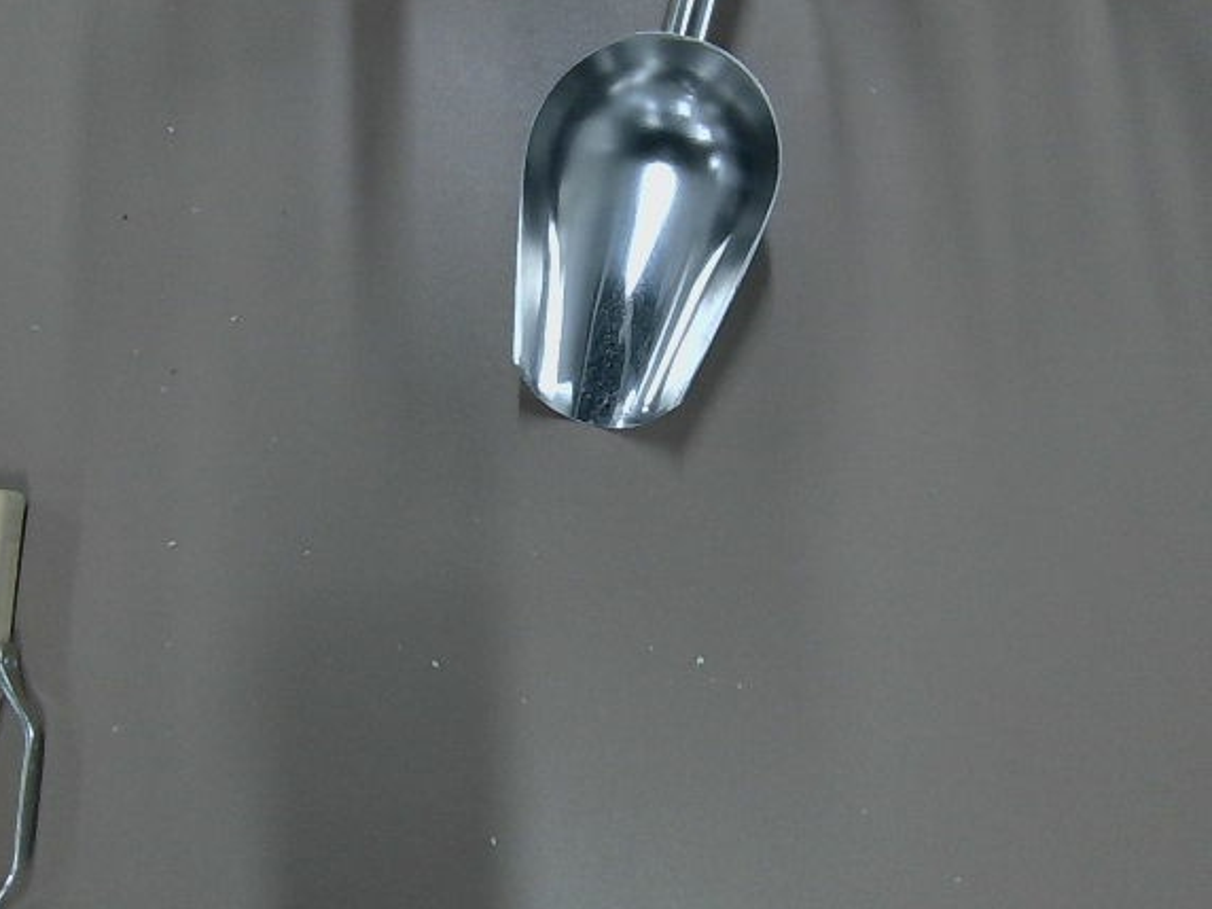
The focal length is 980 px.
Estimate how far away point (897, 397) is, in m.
0.392
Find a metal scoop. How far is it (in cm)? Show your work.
Pixel: (653, 138)
Opposite edges: (527, 165), (776, 185)
Apparent size = sqrt((776 - 527)^2 + (185 - 165)^2) = 250 px
Real size: about 9.5 cm
Depth = focal length * real size / apparent size = 980 * 9.5 / 250 = 37.2 cm
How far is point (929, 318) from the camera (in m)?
0.397
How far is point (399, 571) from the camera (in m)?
0.391
